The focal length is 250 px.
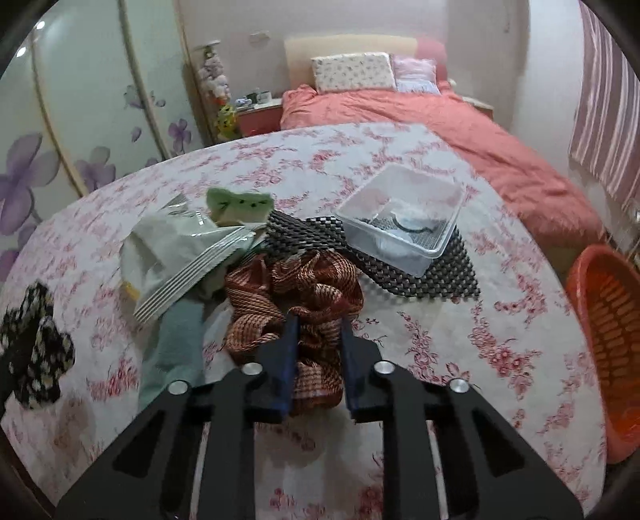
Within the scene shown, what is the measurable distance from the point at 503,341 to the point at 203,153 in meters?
0.465

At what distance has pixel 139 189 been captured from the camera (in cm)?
31.5

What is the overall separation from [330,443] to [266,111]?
2076 millimetres

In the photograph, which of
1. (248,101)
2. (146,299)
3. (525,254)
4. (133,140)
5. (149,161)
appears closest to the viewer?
(146,299)

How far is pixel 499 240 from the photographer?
0.175 metres

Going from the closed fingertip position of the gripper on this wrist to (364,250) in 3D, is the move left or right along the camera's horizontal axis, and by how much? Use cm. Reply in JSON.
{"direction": "right", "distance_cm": 3.0}

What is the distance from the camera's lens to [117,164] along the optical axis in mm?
921

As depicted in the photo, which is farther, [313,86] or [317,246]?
[313,86]

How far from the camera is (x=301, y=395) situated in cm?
9.0

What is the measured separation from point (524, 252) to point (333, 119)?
1.236 meters

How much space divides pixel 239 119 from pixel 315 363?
213.0 cm

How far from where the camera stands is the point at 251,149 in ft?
1.109

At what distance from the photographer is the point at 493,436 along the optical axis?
0.136ft

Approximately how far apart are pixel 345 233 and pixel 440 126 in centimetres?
129.5

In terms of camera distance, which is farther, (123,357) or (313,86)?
(313,86)

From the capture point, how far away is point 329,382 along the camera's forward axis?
3.85 inches

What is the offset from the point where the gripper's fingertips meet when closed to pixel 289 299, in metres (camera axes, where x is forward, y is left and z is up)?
(0.008, 0.018, 0.015)

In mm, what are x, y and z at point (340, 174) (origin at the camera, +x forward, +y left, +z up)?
(257, -22, 93)

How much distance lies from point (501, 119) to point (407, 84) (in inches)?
56.35

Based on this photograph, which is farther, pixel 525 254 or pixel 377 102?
pixel 377 102

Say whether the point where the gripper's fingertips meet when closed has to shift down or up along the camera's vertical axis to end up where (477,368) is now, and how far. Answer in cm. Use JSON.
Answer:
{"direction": "down", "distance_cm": 2.7}

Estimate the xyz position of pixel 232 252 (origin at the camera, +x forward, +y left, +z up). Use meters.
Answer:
(0.157, 0.058, 0.005)

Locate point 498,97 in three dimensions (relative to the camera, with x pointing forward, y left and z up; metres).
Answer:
(1.737, -1.987, 1.806)

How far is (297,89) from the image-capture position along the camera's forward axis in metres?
1.670

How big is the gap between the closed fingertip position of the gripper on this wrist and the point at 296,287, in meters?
0.026

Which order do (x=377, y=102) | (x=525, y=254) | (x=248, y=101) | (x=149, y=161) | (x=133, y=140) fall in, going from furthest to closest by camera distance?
(x=248, y=101) > (x=377, y=102) > (x=149, y=161) > (x=133, y=140) > (x=525, y=254)

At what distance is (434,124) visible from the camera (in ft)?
3.580
